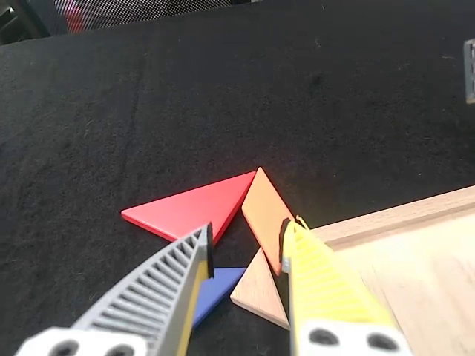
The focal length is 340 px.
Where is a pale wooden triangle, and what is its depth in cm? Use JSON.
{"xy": [260, 293], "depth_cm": 17.8}
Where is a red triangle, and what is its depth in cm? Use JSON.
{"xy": [197, 211], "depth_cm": 20.9}
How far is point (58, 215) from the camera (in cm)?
23.2
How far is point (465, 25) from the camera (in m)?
0.31
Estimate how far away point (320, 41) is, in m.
0.33
